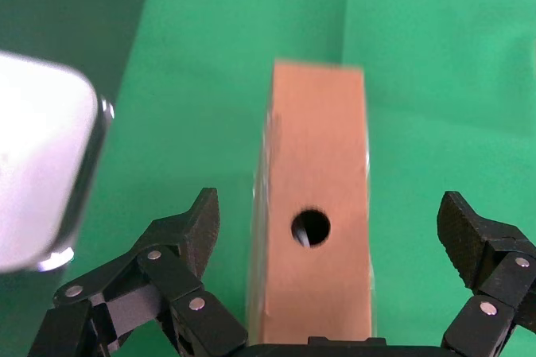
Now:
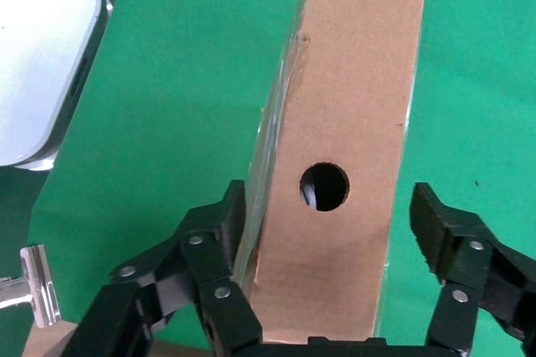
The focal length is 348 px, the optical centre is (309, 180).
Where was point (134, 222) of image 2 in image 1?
hidden
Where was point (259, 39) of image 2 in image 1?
[244, 114]
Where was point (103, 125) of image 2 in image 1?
[115, 211]
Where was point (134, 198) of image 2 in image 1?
hidden
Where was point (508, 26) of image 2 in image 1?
[456, 68]
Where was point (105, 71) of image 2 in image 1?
[112, 164]
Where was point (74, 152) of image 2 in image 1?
[90, 239]
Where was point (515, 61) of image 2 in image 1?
[470, 96]
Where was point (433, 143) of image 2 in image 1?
[413, 178]
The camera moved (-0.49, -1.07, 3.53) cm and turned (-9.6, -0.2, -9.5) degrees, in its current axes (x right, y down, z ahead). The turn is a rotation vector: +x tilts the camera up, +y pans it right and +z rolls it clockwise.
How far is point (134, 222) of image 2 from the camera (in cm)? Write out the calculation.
Match in image 1: hidden, so can't triangulate
Estimated depth ≈ 36.2 cm
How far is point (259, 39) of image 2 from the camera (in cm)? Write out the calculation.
Match in image 1: (244, 114)
Lens distortion: small
With the camera's turn undone = (244, 114) rotated by (9.6, 0.2, 9.5) degrees = (259, 41)
Shift in y = 41 - 39 = 2 px, too small to triangulate
Estimated depth ≈ 38.6 cm
